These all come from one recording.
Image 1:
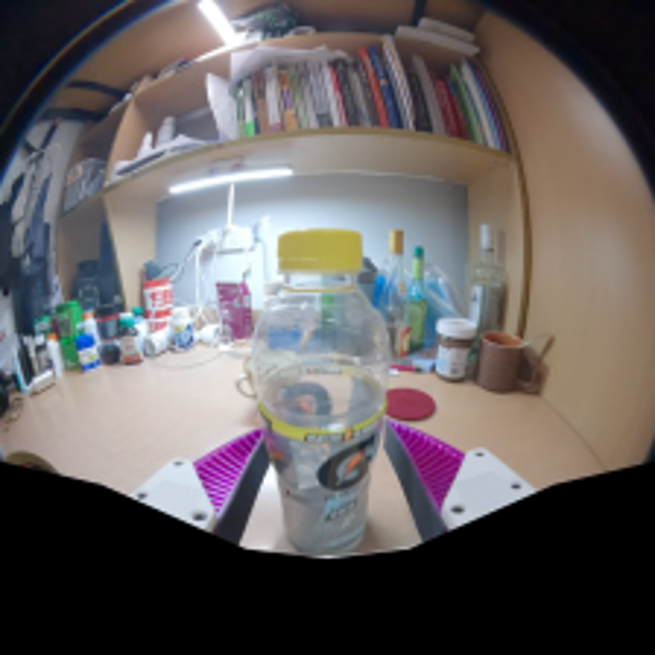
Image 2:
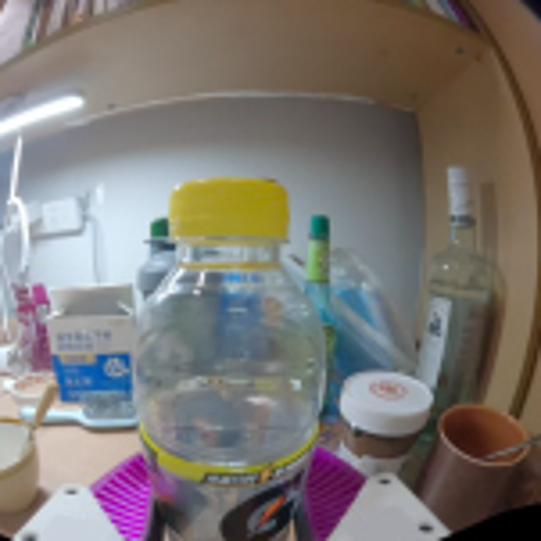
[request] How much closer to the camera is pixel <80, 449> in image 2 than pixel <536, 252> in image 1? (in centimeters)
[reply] 10.8 cm
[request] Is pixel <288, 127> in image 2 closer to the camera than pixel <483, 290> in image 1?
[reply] no
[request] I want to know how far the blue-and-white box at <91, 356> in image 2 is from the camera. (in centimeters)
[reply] 36.5 cm
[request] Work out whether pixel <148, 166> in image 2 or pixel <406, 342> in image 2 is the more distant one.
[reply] pixel <148, 166> in image 2
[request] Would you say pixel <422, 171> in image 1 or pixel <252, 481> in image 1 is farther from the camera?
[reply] pixel <422, 171> in image 1
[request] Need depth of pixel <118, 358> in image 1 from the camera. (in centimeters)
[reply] 48.8 cm
